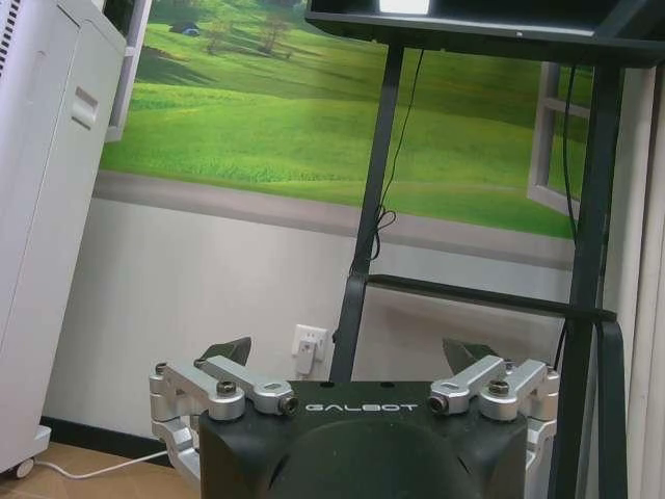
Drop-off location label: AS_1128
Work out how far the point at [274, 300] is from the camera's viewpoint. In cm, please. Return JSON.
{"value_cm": 111}

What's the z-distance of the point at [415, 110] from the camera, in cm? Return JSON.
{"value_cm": 114}

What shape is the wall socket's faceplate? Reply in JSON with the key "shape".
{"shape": "rectangular"}

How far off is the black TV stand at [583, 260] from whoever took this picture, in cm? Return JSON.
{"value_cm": 94}

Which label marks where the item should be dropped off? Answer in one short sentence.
The item should be dropped off at AS_1128.

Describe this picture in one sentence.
A dark robot gripper with silver linkages points towards a black metal stand in front of a wall with a green meadow scene on it, with a white cabinet-like unit on the left.

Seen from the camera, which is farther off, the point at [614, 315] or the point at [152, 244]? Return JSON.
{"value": "point at [152, 244]"}

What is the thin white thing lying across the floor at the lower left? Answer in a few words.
A white cable

